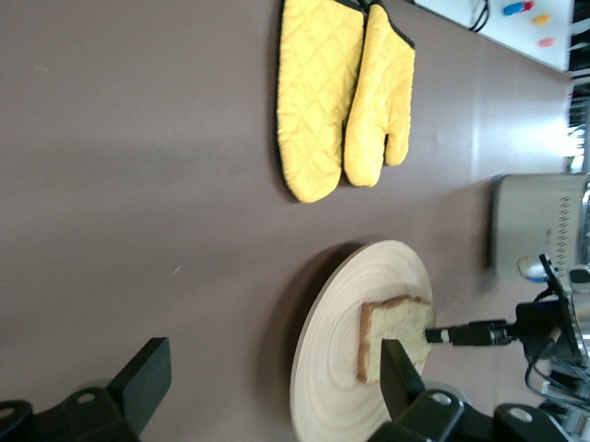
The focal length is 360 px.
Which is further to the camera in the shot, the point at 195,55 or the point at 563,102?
the point at 563,102

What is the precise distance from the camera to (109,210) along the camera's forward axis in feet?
0.911

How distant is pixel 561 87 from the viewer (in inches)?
47.33

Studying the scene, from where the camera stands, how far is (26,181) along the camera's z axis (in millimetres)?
241

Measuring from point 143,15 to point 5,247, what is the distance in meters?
0.201

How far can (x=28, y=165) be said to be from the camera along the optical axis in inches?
9.47

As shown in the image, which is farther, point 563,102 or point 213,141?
point 563,102

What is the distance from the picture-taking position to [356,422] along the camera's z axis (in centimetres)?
49.9

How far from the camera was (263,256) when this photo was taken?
0.387 metres

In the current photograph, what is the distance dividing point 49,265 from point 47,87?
0.124 meters

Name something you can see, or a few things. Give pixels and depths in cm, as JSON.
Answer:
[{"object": "mitts", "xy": [341, 92], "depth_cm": 42.3}]

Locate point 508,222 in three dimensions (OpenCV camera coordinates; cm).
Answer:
(47.2, -0.6, 79.5)

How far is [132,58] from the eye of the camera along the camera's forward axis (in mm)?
280

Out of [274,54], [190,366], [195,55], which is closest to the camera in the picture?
[195,55]

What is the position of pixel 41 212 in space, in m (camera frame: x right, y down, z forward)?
(-0.179, -0.009, 0.248)

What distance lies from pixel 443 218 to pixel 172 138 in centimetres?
53.8

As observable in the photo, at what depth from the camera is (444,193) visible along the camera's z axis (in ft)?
2.202

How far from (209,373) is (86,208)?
0.195m
